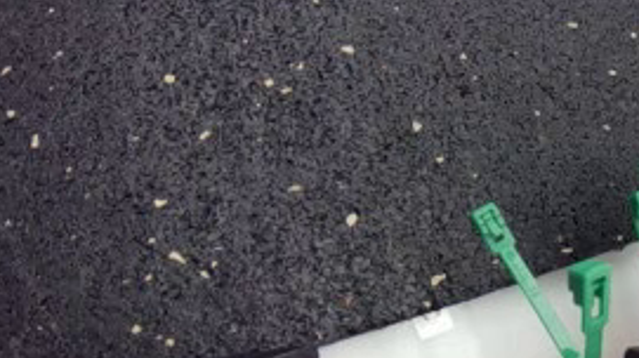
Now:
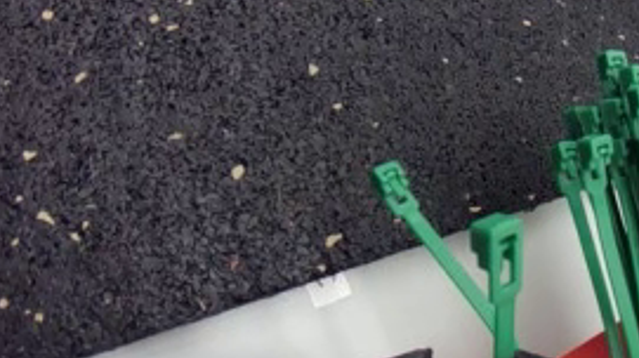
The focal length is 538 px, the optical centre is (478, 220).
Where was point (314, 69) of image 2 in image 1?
[418, 126]
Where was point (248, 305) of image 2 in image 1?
[360, 335]
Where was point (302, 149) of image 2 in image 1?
[409, 199]
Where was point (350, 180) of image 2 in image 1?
[453, 226]
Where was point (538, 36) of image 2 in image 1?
[624, 84]
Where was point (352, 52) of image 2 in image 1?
[451, 109]
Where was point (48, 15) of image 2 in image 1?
[170, 79]
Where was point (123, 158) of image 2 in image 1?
[248, 207]
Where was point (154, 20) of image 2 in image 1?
[269, 83]
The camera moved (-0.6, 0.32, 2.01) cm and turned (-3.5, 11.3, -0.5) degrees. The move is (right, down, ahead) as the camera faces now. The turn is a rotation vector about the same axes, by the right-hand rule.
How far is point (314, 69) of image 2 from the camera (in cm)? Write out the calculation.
Same point in image 1: (418, 126)
Lens distortion: too large to triangulate
Estimated depth ≈ 17.9 cm
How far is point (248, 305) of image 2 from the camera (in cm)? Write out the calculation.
Same point in image 1: (360, 335)
Lens distortion: too large to triangulate
Estimated depth ≈ 15.9 cm
